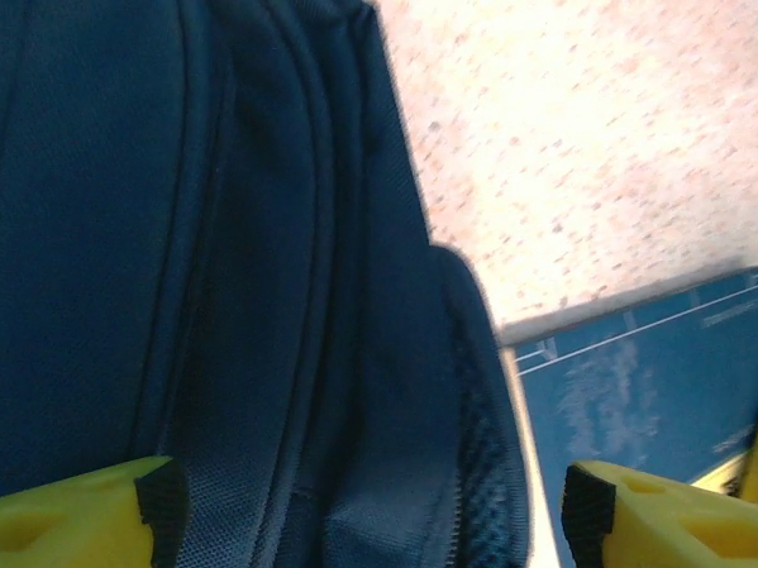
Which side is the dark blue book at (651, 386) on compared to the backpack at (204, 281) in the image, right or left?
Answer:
Right.
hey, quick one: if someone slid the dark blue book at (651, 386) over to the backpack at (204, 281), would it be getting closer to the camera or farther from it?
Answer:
Closer.
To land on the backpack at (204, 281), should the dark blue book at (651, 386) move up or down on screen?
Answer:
Up.
